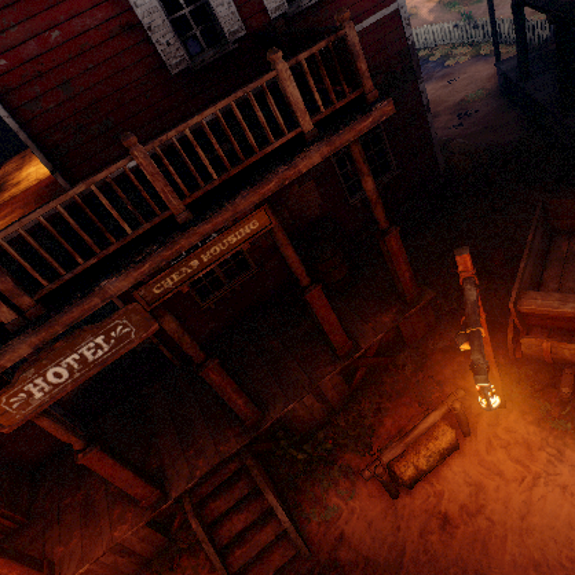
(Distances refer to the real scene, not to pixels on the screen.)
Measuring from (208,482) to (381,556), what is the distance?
9.85 ft

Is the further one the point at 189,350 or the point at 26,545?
the point at 26,545

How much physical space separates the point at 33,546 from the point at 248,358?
473 centimetres

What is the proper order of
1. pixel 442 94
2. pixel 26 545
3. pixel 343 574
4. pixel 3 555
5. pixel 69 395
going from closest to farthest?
1. pixel 343 574
2. pixel 3 555
3. pixel 26 545
4. pixel 69 395
5. pixel 442 94

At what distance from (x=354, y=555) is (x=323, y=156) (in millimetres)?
5717

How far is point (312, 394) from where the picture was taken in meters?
7.87

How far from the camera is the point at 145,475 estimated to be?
745 cm

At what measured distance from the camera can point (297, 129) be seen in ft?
17.9

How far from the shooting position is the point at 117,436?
9132 mm

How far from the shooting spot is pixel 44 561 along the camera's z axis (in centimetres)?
747

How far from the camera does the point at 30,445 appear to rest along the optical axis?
30.6ft

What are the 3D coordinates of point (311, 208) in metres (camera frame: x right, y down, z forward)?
(0.58, -1.74, 9.63)

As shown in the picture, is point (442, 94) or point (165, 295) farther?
point (442, 94)

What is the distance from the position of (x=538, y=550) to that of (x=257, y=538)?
403 centimetres

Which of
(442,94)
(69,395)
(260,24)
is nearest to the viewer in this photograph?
(260,24)

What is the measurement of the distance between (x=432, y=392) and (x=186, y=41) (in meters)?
7.39

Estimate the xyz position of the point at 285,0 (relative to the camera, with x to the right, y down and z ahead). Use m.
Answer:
(0.00, -4.99, 7.58)

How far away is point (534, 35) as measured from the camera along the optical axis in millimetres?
17383

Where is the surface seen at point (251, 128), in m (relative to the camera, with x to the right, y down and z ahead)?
(-0.54, -2.50, 6.95)

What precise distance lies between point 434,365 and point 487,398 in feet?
12.3

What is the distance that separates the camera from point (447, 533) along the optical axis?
6.11 m

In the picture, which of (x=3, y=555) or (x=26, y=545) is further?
(x=26, y=545)

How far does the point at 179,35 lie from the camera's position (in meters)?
7.42
